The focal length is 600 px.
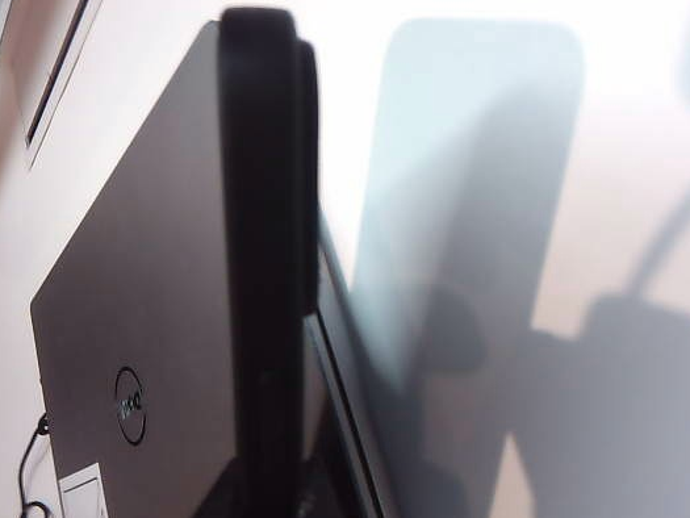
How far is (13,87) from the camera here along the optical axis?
1.769 feet

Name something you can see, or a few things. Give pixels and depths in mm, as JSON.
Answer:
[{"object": "phone", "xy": [263, 267], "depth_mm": 78}]

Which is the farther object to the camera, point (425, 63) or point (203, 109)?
point (203, 109)

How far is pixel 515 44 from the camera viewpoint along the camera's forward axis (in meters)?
0.149

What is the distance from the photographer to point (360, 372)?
195 millimetres

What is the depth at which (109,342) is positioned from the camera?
0.326 m

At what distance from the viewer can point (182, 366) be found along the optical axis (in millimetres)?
260

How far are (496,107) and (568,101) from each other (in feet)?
0.065

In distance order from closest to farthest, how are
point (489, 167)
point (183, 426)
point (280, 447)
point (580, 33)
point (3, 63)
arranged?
point (280, 447)
point (580, 33)
point (489, 167)
point (183, 426)
point (3, 63)

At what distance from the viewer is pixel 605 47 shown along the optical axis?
0.133 metres

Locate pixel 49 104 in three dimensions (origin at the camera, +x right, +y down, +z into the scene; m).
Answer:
(-0.228, -0.119, 0.457)

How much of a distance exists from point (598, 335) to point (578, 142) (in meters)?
0.045

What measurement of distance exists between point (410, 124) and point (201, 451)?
0.161 m

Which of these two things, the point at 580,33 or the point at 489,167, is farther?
the point at 489,167

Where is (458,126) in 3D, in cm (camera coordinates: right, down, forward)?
(3.1, -3.6, 16.5)

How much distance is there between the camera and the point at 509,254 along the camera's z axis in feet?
0.505

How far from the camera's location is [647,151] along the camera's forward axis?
0.128 metres

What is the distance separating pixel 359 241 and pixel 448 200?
0.131 ft
